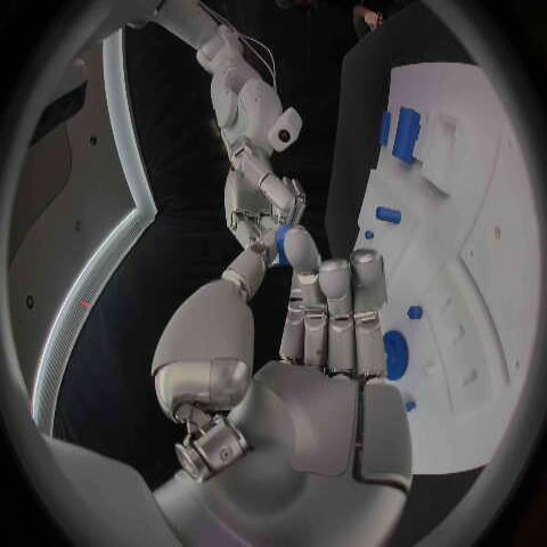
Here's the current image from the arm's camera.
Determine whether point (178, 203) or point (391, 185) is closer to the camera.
point (391, 185)

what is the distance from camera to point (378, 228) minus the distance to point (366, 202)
about -47 mm

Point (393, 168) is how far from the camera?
about 192 mm

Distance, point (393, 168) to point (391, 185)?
about 25 mm

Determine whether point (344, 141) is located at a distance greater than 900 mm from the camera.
no

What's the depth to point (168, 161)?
about 1004 mm

